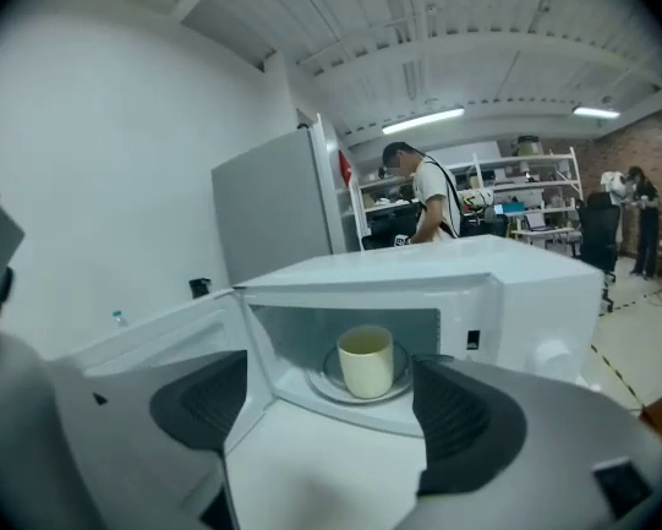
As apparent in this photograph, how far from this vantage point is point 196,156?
74.1 cm

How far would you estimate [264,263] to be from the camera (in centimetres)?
71.5

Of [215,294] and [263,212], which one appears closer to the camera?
[215,294]

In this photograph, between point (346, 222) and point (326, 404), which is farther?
point (346, 222)

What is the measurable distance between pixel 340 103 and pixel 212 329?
2.940 metres

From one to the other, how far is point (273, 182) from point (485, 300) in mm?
714

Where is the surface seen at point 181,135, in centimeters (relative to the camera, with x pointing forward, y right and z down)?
(65.7, -74.2, -65.3)

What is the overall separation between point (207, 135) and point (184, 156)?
0.718 ft

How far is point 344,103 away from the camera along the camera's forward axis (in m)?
2.061

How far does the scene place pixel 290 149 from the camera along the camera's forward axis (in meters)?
0.615

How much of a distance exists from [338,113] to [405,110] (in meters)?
1.062

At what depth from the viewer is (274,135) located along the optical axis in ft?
4.031

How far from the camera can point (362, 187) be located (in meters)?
2.940

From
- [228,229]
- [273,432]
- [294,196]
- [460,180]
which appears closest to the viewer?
[273,432]

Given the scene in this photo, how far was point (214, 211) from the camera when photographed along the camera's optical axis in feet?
2.749

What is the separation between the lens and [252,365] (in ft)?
0.939

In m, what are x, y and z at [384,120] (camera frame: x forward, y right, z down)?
(2.558, 0.897, -2.393)

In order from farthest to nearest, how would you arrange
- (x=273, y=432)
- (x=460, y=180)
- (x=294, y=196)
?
1. (x=460, y=180)
2. (x=294, y=196)
3. (x=273, y=432)

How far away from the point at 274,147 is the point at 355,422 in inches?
33.12

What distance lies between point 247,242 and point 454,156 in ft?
12.552

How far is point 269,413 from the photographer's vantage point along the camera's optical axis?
0.280 m

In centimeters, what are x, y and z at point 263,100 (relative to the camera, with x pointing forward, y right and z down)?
(119.1, -55.3, -136.8)

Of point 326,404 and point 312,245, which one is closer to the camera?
point 326,404
